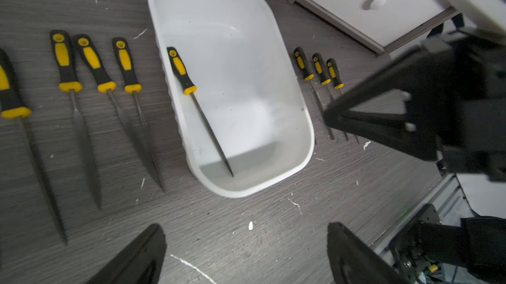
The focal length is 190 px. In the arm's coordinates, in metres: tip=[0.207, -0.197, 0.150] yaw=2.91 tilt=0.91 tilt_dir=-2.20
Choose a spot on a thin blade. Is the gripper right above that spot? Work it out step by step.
Thin blade: at (206, 123)
Where the gripper would land: (187, 216)
Gap right in the picture ≈ 0.012 m
Gap up in the picture ≈ 0.102 m
Picture right, in the arm's axes = (cos(yaw), sin(yaw)) = (cos(2.91), sin(2.91)) = (-0.973, 0.230)
Picture up, in the arm's axes = (-sin(yaw), cos(yaw)) = (-0.230, -0.973)
Move = gap right × picture right + gap up × picture up = 0.012 × (-0.973, 0.230) + 0.102 × (-0.230, -0.973) = (-0.035, -0.096) m
New position = tip + move = (0.207, -0.197) + (-0.035, -0.096) = (0.172, -0.293) m
Length of the move = √((-0.035)² + (-0.096)²) = 0.102 m
Lined up (within 0.02 m)? 0.102 ≥ 0.02, so no
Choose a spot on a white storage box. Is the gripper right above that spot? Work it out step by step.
White storage box: at (212, 16)
Where the gripper would land: (187, 216)
Gap right in the picture ≈ 0.006 m
Gap up in the picture ≈ 0.255 m
Picture right, in the arm's axes = (cos(yaw), sin(yaw)) = (cos(2.91), sin(2.91)) = (-0.973, 0.230)
Picture up, in the arm's axes = (-sin(yaw), cos(yaw)) = (-0.230, -0.973)
Move = gap right × picture right + gap up × picture up = 0.006 × (-0.973, 0.230) + 0.255 × (-0.230, -0.973) = (-0.064, -0.247) m
New position = tip + move = (0.207, -0.197) + (-0.064, -0.247) = (0.143, -0.444) m
Length of the move = √((-0.064)² + (-0.247)²) = 0.255 m
Lined up (within 0.02 m)? 0.255 ≥ 0.02, so no
